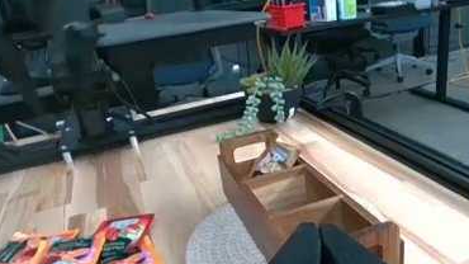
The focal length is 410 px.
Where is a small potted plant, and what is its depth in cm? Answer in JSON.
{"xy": [271, 86], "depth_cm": 69.4}
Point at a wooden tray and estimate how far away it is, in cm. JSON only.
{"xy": [280, 199], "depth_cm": 41.7}
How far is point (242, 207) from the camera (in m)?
0.410
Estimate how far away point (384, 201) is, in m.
0.453
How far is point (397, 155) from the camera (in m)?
0.547
